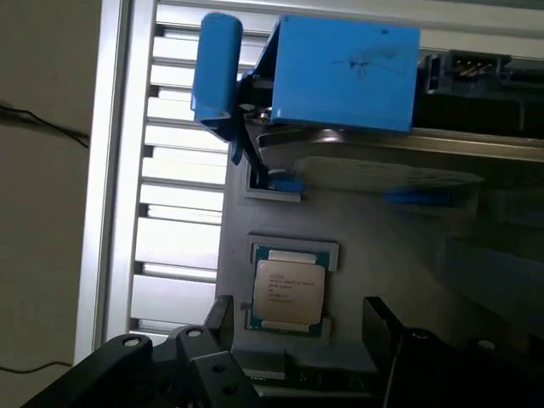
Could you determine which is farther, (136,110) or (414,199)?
(136,110)

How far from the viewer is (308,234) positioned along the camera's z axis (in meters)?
0.21

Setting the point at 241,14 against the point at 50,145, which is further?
the point at 50,145

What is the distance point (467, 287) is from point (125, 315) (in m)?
0.21

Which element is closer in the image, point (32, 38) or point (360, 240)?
point (360, 240)

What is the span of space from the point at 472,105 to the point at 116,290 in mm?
226

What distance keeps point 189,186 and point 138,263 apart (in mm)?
62

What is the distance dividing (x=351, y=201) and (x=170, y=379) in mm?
150

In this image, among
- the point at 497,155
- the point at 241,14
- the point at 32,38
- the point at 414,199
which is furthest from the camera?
the point at 32,38

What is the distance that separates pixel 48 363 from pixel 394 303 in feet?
4.17

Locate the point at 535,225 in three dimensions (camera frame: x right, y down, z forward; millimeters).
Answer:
(145, 10, 182)

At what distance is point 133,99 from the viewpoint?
0.22 meters

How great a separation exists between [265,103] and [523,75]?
0.163ft

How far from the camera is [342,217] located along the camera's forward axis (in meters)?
0.21

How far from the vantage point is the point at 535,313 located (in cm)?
12.9

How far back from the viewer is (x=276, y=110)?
0.06 meters

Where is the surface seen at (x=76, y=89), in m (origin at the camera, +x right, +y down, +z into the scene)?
(-0.619, -0.375, 1.048)

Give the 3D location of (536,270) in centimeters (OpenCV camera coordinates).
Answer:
(10.4, 2.5, 13.0)

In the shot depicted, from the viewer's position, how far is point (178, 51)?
21.7cm

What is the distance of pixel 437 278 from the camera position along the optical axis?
0.691 feet

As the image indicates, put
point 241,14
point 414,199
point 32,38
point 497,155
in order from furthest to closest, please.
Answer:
point 32,38 > point 241,14 > point 414,199 > point 497,155

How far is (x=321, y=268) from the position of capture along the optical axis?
199mm

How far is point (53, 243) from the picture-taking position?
1066mm
